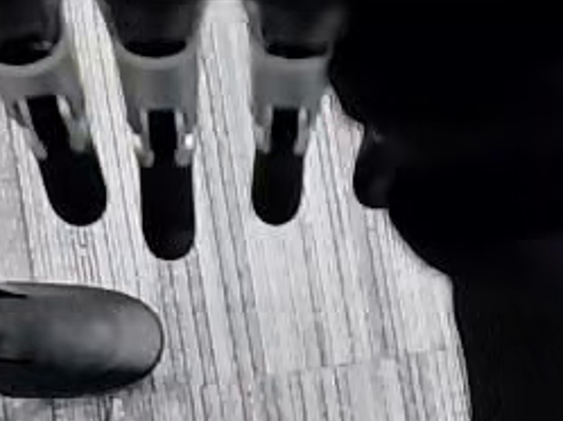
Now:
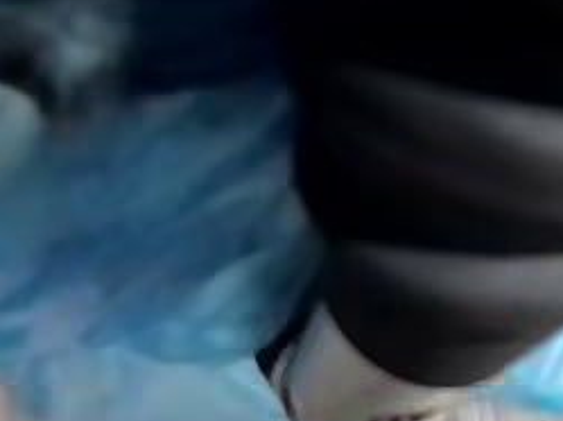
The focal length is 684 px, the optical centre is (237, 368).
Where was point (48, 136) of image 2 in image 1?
moved
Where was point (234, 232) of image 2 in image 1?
moved
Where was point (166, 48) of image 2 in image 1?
moved
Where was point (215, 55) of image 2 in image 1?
moved
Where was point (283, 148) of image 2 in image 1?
moved
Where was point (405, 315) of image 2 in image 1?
on the gripper
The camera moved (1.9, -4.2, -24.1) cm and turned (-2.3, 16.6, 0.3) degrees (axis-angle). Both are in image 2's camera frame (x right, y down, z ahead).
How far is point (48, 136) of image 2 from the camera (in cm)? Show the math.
Same point in image 1: it moved, so can't triangulate
Estimated depth ~ 8.8 cm
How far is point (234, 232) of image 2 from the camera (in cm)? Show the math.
Same point in image 1: it moved, so can't triangulate
Estimated depth ~ 9.0 cm
